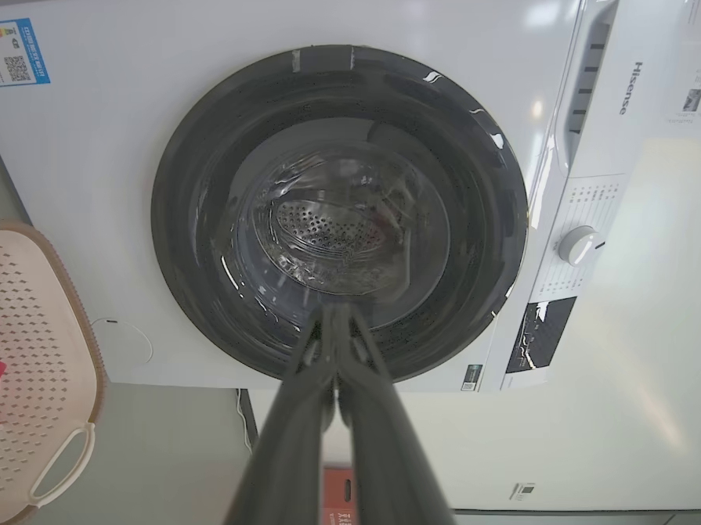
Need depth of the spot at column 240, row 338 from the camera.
~63.2 centimetres.
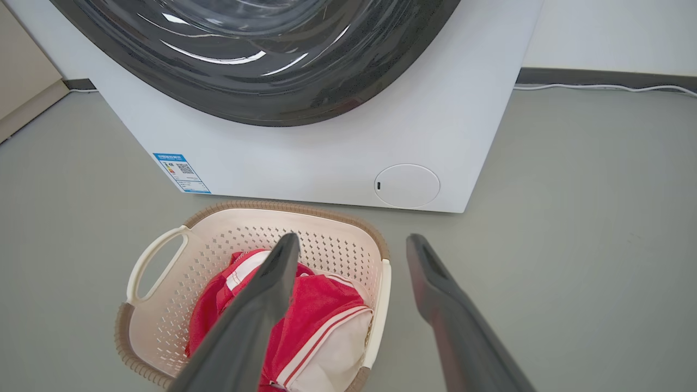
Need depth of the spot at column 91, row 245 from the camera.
~57.5 centimetres.
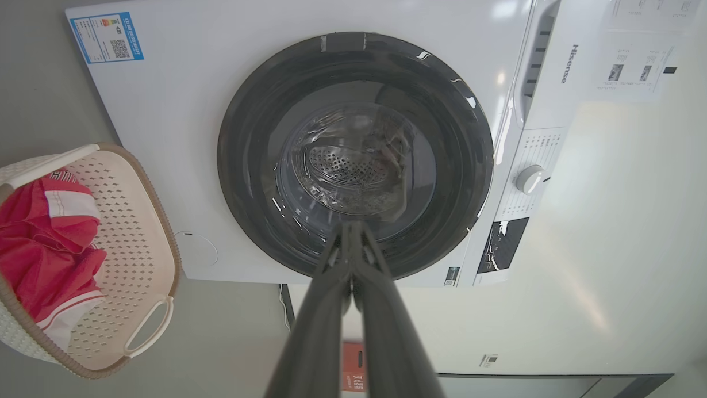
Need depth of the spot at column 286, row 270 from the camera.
~72.4 centimetres.
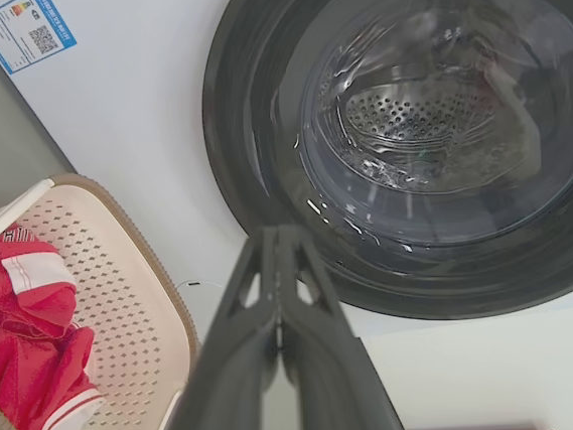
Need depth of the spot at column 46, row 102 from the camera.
~63.8 centimetres.
